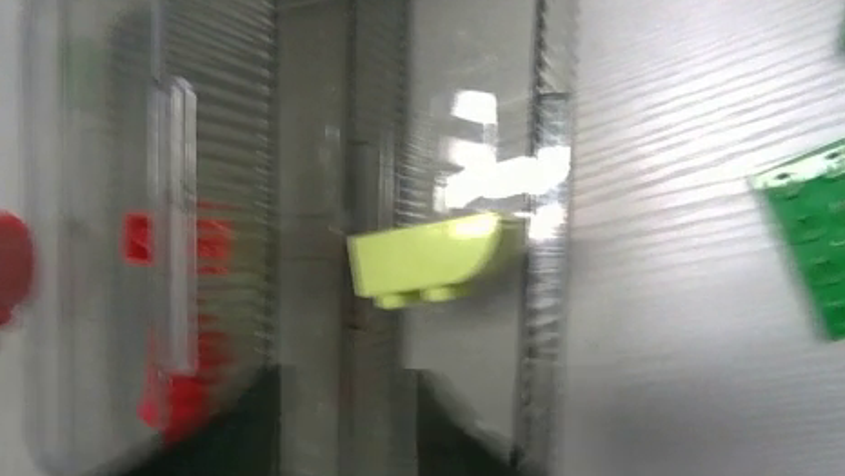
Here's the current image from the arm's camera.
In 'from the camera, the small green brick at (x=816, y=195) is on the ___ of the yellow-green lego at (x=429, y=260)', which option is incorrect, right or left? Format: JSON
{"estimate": "left"}
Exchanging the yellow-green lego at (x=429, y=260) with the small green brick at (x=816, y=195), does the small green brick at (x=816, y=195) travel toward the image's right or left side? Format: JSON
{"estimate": "left"}
